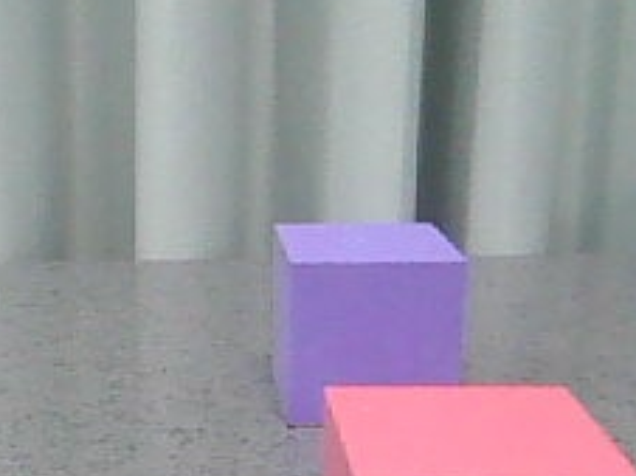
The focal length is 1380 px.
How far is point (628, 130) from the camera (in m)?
0.744
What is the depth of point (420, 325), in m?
0.481
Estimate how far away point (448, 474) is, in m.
0.290
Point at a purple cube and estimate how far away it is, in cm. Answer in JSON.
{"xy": [370, 294], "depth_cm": 47.7}
